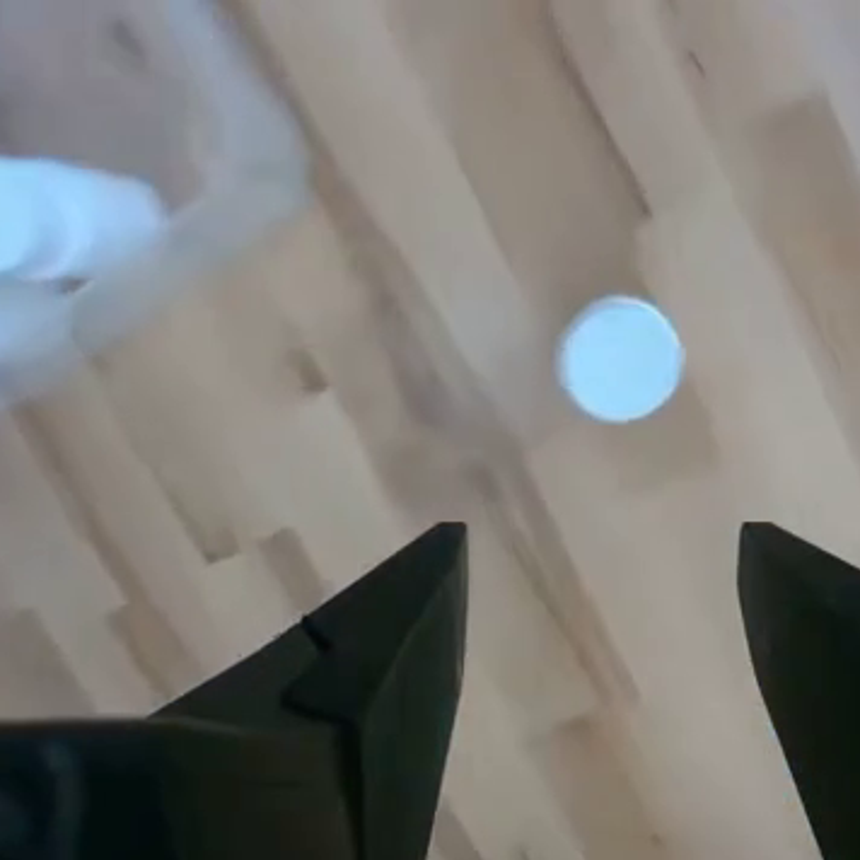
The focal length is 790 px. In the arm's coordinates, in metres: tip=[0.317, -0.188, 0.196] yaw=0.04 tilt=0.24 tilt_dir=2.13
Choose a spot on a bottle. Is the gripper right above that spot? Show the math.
Bottle: pixel (27, 218)
Spot straight below the gripper: (635, 426)
Error right in the image ≈ -0.192 m
Error up in the image ≈ 0.065 m
Image right, in the arm's axes = (cos(yaw), sin(yaw)) = (cos(0.04), sin(0.04)) = (0.999, 0.040)
Image up, in the arm's axes = (-sin(yaw), cos(yaw)) = (-0.040, 0.999)
Move = error right * image right + error up * image up = -0.192 * (0.999, 0.040) + 0.065 * (-0.040, 0.999) = (-0.194, 0.057) m
Target = tip + move = (0.317, -0.188) + (-0.194, 0.057) = (0.123, -0.131) m
Distance to move = sqrt((-0.194)^2 + 0.057^2) = 0.202 m
Lined up (within 0.02 m)? 0.202 >= 0.02, so no
